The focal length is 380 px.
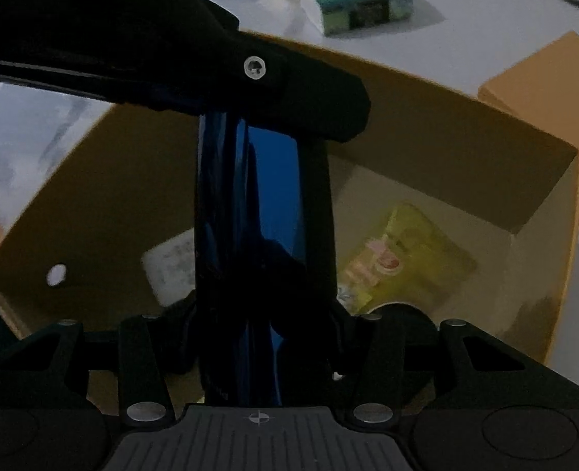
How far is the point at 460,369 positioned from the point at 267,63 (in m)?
0.08

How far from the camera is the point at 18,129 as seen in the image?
398mm

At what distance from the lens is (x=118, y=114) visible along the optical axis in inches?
8.64

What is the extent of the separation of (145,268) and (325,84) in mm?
228

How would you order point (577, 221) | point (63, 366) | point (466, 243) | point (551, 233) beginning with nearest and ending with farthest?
point (63, 366)
point (577, 221)
point (551, 233)
point (466, 243)

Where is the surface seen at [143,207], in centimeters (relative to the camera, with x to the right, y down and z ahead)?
(-10.9, -2.0, 27.6)

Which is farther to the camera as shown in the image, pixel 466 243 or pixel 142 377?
pixel 466 243

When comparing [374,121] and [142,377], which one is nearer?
[142,377]

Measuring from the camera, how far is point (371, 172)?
0.31 metres

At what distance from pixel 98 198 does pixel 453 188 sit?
0.839 ft

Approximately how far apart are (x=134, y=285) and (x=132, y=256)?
2.3 centimetres

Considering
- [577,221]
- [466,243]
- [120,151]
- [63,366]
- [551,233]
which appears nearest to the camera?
[63,366]

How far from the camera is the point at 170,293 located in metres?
0.26

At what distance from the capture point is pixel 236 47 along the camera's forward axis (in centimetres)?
8.2

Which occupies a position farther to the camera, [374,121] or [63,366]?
[374,121]

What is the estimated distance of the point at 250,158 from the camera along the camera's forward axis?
98 mm

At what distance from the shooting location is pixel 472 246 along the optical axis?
0.897 ft

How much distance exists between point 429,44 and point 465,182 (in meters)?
0.23

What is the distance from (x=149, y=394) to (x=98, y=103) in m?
0.43

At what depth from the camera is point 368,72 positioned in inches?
8.78

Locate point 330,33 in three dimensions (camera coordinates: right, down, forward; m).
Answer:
(0.052, -0.238, 0.414)

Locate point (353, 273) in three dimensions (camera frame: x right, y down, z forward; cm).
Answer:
(4.1, 2.4, 24.5)

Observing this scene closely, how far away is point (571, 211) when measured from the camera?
170mm
